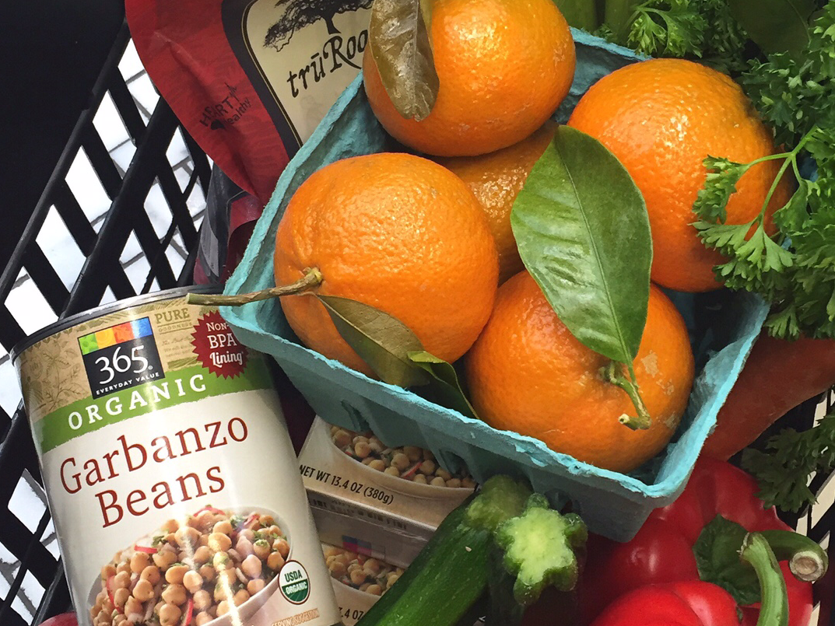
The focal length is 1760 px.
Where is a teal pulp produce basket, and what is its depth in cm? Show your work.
Pixel: (447, 426)
Edge pixels: (253, 236), (697, 449)
Span in pixels = √((697 − 253)² + (449 − 236)²) = 492 px
True span ≈ 13.4 cm
Distance from the camera = focal length × true span ÷ span in pixels = 1760 × 13.4 ÷ 492 = 47.9 cm
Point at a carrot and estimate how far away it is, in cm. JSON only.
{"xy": [824, 355], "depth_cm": 51.2}
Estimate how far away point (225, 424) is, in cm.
47.9
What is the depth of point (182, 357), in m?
0.48
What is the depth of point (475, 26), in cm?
47.2
